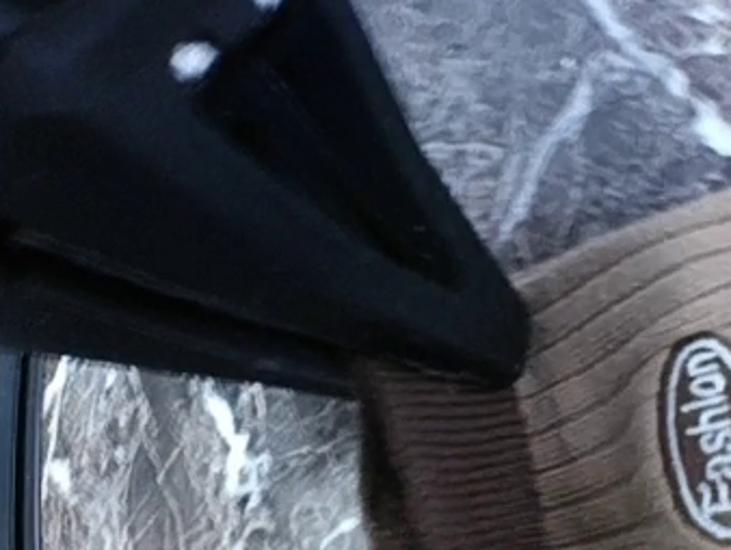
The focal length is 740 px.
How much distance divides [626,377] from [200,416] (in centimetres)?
9.7

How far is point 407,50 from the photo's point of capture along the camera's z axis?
0.162m

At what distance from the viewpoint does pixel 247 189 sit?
0.075 m

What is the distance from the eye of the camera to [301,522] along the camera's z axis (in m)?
0.133

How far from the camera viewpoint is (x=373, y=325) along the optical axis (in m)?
0.088

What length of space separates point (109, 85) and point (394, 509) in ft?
0.211

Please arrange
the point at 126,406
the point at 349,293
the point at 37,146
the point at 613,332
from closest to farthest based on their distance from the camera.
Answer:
the point at 37,146, the point at 349,293, the point at 613,332, the point at 126,406

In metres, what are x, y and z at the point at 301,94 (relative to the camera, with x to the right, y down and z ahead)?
(-0.010, -0.026, 0.106)

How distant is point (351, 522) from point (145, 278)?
2.67 inches

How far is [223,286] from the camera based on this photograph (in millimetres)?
79

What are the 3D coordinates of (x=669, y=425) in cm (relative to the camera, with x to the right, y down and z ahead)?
(4.1, 2.1, 9.5)

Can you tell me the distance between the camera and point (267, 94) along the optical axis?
0.106 metres

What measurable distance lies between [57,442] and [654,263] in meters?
0.170

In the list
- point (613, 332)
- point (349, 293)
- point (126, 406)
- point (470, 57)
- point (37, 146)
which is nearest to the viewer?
point (37, 146)

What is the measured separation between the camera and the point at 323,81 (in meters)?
0.103

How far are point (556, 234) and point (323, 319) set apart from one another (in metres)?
0.052

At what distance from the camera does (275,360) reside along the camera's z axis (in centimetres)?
9.7

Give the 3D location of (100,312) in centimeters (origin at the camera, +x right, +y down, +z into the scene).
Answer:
(-3.2, 0.5, 8.7)

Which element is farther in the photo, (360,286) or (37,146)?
(360,286)

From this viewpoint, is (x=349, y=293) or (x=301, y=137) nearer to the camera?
(x=349, y=293)

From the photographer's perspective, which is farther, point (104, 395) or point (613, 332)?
point (104, 395)

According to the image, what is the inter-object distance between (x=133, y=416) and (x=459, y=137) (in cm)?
10.5

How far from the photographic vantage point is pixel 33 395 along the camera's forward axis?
0.217 metres
